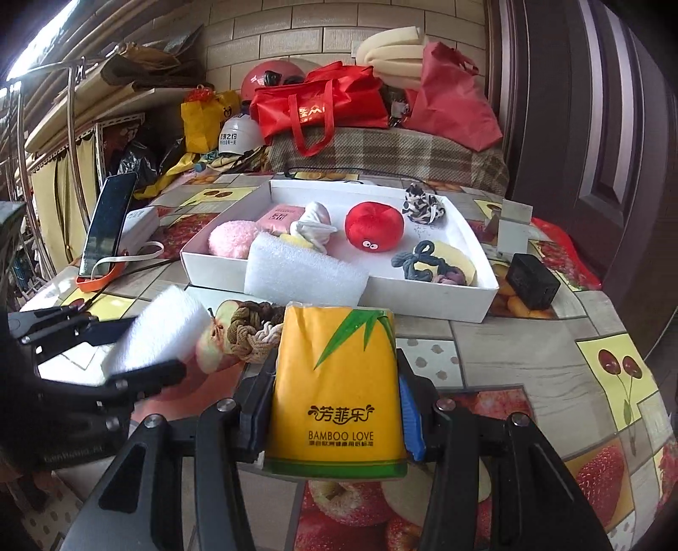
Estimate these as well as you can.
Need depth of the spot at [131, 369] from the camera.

101 millimeters.

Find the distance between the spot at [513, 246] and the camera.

313 millimeters.

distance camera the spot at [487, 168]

578 millimeters.

